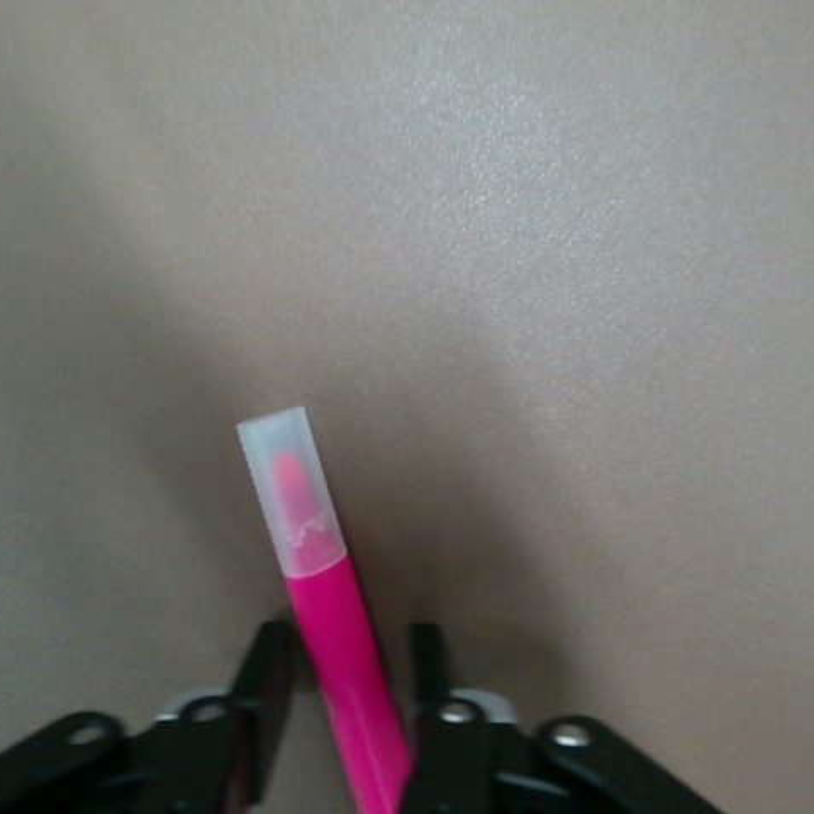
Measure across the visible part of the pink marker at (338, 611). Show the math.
Actual size ≈ 1.5 cm
Edges: (299, 623), (364, 604)
Size in pixels = √((364 − 299)² + (623 − 604)²) = 68 px
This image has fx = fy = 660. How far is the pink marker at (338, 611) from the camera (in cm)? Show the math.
Distance = focal length × actual size / size in pixels = 660 × 1.5 / 68 = 14.6 cm
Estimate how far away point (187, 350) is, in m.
0.146
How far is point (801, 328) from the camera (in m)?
0.139
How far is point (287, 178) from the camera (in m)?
0.140
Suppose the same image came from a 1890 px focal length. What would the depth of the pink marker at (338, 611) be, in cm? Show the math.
Distance = focal length × actual size / size in pixels = 1890 × 1.5 / 68 = 41.7 cm
